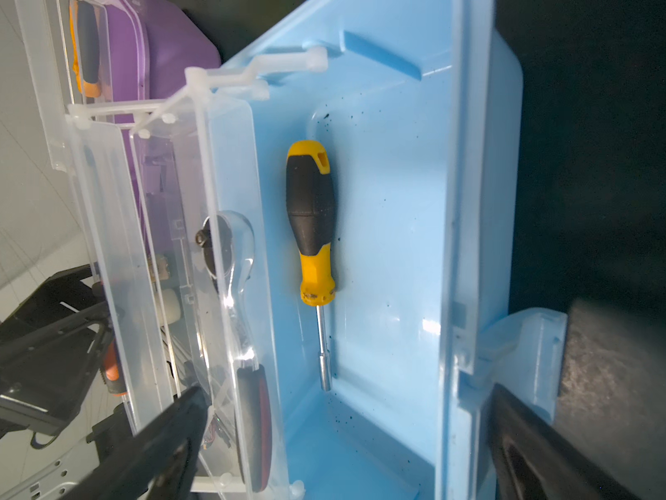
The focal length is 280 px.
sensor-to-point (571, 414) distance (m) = 0.124
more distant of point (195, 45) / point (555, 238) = point (195, 45)
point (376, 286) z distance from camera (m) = 0.181
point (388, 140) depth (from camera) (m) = 0.159
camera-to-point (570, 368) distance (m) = 0.121
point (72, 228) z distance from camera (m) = 0.653
